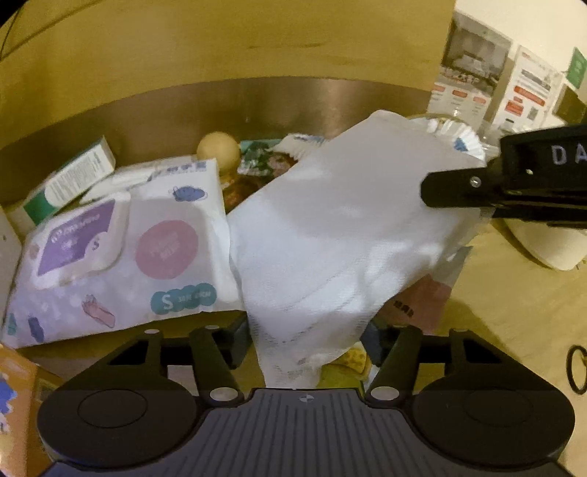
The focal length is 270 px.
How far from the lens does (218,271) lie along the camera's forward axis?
0.159 m

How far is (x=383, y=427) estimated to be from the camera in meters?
0.047

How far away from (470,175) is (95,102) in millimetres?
323

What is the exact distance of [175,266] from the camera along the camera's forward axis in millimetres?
153

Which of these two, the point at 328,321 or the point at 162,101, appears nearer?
the point at 328,321

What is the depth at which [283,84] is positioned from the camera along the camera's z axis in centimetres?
23.9

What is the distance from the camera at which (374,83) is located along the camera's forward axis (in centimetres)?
25.0

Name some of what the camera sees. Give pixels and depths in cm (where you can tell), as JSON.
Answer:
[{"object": "white diaper", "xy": [330, 228]}, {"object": "green-white box", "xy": [73, 176], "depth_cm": 20.2}, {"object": "wooden ball", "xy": [218, 149], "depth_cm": 22.1}, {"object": "diaper pack", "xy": [121, 257], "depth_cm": 14.6}]

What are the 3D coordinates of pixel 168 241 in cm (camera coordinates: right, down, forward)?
(-8.4, -0.4, 15.9)

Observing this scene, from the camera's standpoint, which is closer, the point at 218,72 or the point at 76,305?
the point at 76,305

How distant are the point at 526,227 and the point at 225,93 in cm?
34.0

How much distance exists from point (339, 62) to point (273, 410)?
11.29 inches

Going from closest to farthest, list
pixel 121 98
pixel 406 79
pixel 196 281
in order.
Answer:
pixel 196 281
pixel 121 98
pixel 406 79

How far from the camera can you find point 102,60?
0.161 m

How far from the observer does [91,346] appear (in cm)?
14.1

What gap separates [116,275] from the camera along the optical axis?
5.58 inches

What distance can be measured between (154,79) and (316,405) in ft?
0.939

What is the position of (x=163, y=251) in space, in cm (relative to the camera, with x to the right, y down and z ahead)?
(-8.6, 0.2, 15.5)
